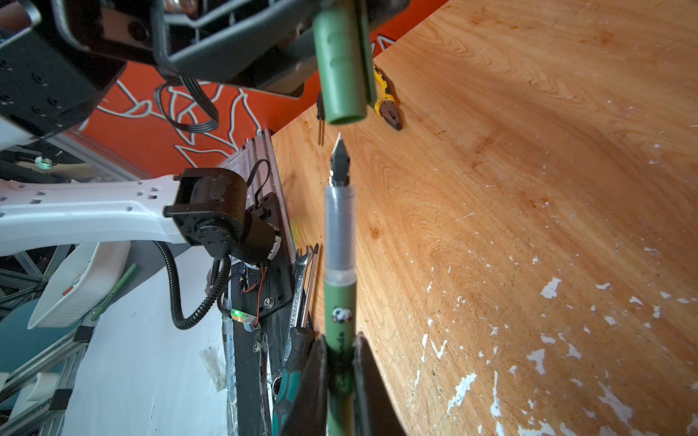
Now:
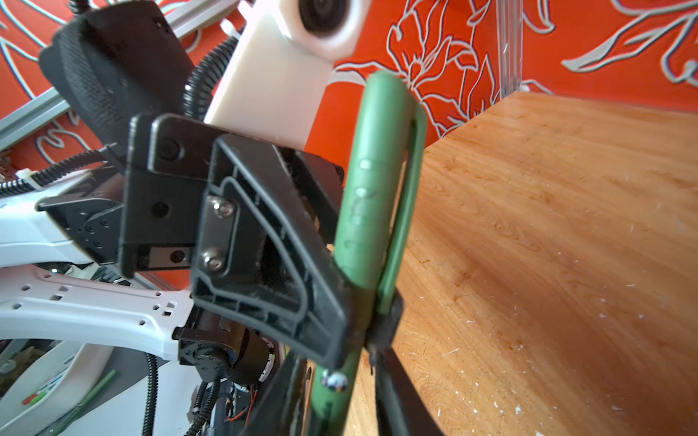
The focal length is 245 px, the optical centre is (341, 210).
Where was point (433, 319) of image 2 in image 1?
[447, 188]
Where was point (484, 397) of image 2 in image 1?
[499, 252]
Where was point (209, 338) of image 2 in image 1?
[203, 209]
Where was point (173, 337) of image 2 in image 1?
[165, 214]
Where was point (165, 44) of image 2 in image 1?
moved
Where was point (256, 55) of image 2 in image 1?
moved
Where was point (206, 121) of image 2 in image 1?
moved
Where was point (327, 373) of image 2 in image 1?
moved
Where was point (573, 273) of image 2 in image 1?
[624, 122]
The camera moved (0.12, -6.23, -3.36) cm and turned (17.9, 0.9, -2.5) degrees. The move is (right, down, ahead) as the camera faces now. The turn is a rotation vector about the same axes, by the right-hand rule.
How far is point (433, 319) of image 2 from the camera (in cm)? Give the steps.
In image 1: (447, 188)
Lens distortion: small, but non-square pixels can throw off triangulation
Depth ≈ 32.7 cm
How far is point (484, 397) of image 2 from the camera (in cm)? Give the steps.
In image 1: (499, 252)
Lens distortion: small, but non-square pixels can throw off triangulation
Depth ≈ 25.1 cm
